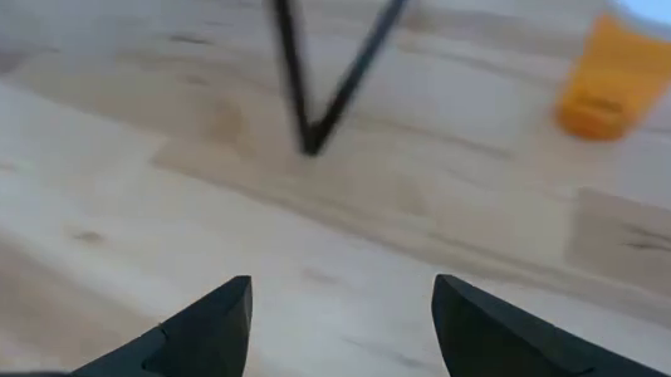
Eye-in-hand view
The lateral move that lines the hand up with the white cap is 132 mm to the right.
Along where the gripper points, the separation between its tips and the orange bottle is 85 mm.
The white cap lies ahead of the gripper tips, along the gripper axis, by 84 mm.
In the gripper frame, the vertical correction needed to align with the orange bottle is 67 mm up.
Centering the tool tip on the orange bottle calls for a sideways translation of 127 mm to the right.
